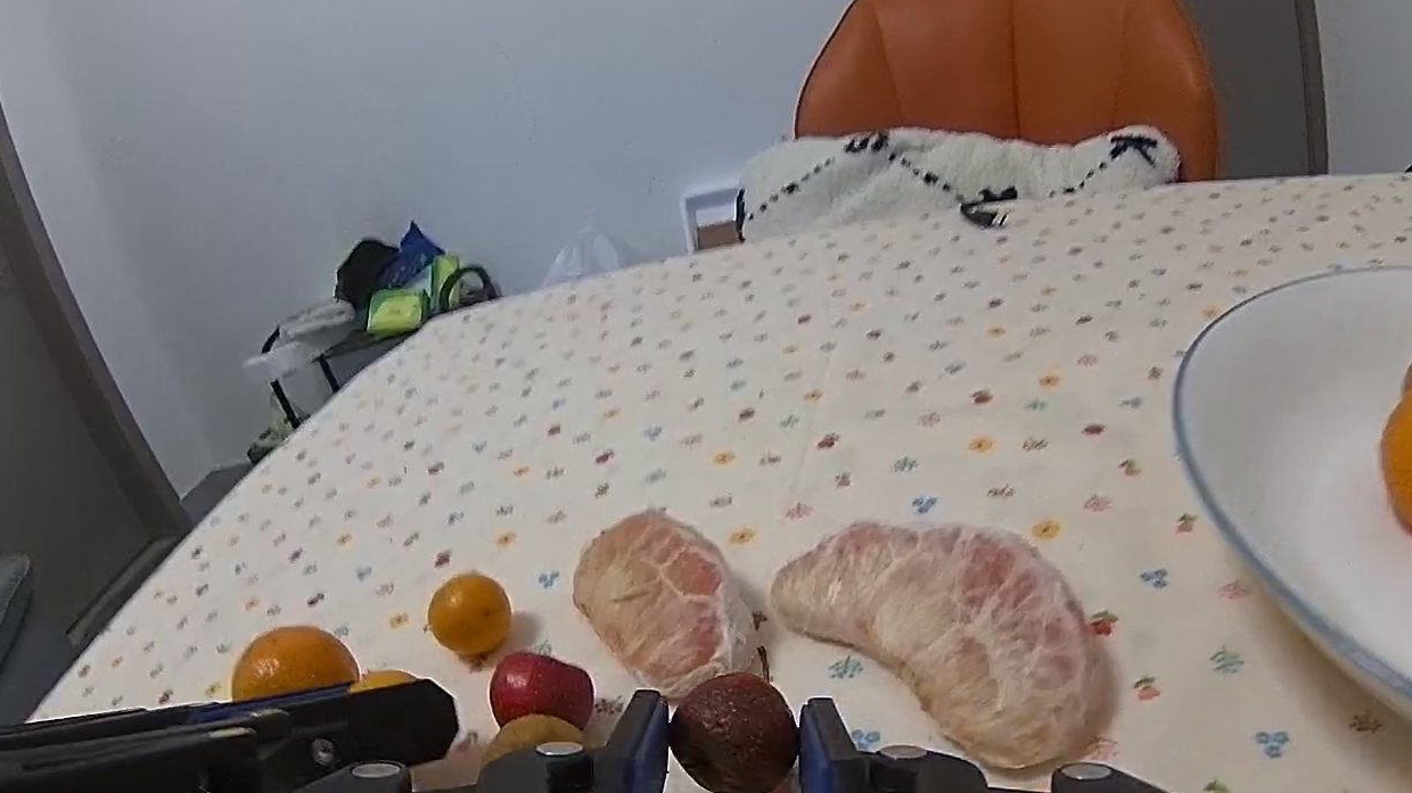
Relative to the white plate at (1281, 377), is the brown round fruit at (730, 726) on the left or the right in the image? left
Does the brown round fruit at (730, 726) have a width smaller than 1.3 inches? yes
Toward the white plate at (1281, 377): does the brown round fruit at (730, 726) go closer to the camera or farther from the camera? farther
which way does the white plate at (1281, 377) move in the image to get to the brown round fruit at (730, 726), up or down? down
